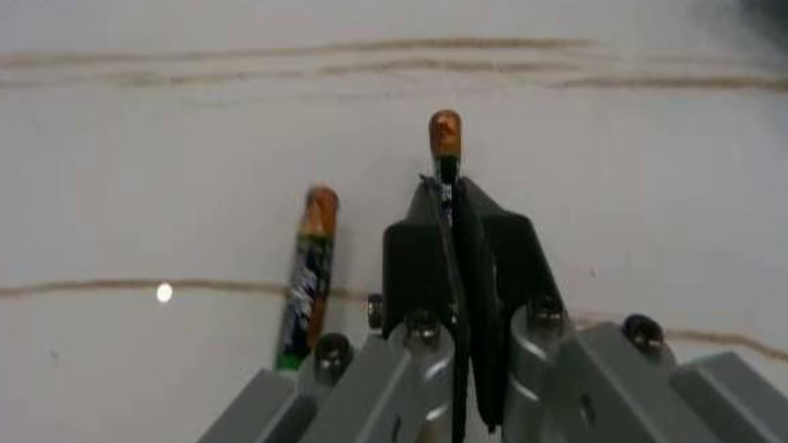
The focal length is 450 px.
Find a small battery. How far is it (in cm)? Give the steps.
Location: (313, 256)
Edges: (291, 275), (330, 283)
Span in pixels = √((330 - 291)² + (283 - 275)²) = 40 px
Real span ≈ 1.0 cm
Depth = focal length × real span / span in pixels = 450 × 1.0 / 40 = 11.2 cm
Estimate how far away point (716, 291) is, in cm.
12.2
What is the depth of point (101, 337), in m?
0.116
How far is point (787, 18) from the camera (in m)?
0.181
